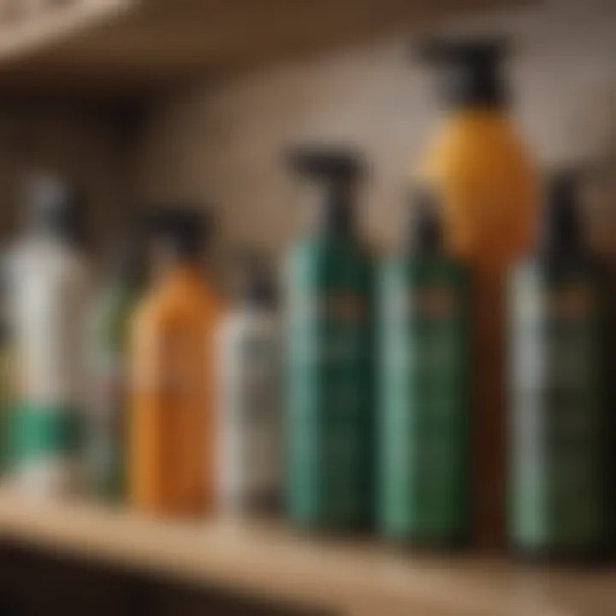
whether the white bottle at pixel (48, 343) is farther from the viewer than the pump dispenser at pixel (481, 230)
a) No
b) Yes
b

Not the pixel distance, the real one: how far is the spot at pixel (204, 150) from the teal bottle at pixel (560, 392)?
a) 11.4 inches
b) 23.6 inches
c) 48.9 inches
b

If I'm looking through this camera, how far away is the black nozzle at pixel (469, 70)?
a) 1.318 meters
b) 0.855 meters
a

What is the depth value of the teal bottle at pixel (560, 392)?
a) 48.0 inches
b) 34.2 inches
a

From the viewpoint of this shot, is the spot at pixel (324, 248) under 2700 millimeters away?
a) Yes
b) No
a

